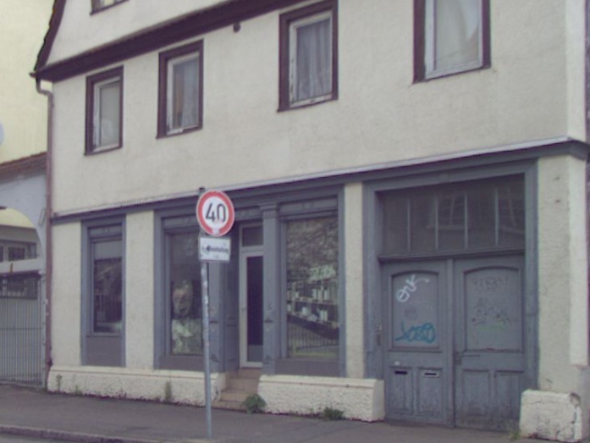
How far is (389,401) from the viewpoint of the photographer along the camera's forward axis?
12903mm

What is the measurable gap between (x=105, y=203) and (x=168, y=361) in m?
3.37

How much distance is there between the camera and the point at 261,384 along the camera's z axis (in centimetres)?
1422

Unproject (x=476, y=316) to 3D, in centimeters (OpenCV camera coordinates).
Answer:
(240, 129, 1241)

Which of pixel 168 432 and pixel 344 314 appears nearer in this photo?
pixel 168 432

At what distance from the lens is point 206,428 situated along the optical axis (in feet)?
38.6

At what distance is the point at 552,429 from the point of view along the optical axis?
11226 millimetres

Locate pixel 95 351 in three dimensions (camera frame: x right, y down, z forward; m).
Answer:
(-3.87, 2.46, 16.13)

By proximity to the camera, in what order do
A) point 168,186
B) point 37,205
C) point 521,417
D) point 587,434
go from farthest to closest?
point 37,205 > point 168,186 > point 521,417 > point 587,434

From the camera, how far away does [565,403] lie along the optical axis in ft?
37.0

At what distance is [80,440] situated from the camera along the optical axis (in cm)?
1095

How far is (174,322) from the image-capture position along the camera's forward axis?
15320 millimetres

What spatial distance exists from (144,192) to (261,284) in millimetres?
2880

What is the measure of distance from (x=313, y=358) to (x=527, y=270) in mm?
3432

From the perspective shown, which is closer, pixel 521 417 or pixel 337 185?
pixel 521 417

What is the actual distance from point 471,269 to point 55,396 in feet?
27.4

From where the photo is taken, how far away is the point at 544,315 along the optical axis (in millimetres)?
11652

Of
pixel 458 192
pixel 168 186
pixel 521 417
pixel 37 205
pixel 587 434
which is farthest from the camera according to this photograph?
pixel 37 205

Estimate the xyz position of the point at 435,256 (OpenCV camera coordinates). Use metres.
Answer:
(1.89, 0.51, 12.69)

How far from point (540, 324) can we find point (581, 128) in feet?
8.13

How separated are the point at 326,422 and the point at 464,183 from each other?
12.4 feet

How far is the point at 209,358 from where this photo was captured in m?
14.6

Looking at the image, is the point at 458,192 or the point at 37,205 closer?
the point at 458,192
